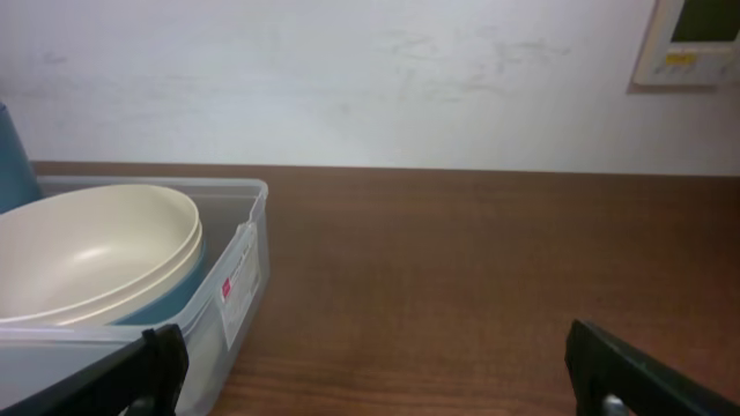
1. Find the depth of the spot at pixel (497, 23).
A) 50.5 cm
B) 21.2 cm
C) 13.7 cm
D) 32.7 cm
A)
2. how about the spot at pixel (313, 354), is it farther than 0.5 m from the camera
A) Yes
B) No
B)
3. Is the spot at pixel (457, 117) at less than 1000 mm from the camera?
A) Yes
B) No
A)
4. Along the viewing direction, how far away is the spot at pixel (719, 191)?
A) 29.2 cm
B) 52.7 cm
B)
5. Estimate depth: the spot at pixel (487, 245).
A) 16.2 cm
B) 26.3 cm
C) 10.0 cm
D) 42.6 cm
D)
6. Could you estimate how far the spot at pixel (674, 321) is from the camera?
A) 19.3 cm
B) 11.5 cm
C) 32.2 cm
C)
